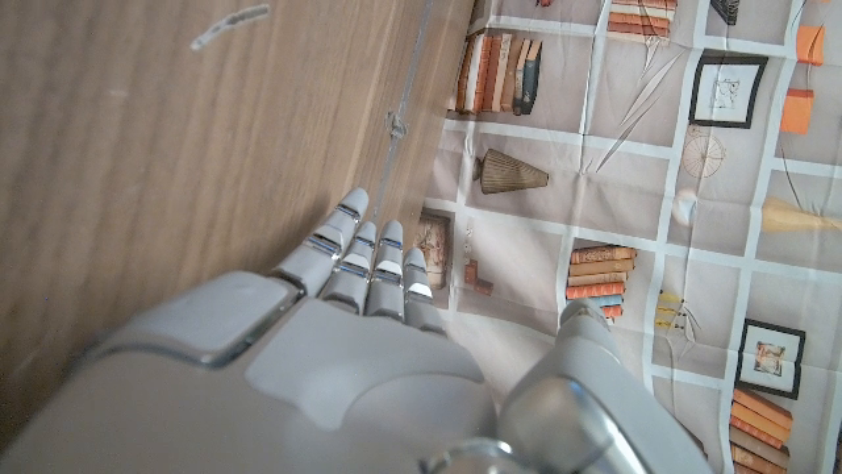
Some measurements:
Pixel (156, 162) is 0.00 meters above the work surface.
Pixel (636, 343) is 0.43 meters above the work surface.
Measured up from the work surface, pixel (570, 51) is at 0.19 meters.
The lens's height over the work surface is 0.10 meters.
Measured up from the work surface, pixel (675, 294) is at 0.47 meters.
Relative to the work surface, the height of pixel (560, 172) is 0.23 meters.
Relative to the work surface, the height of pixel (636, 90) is 0.32 meters.
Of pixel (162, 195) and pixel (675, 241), pixel (162, 195) is lower.
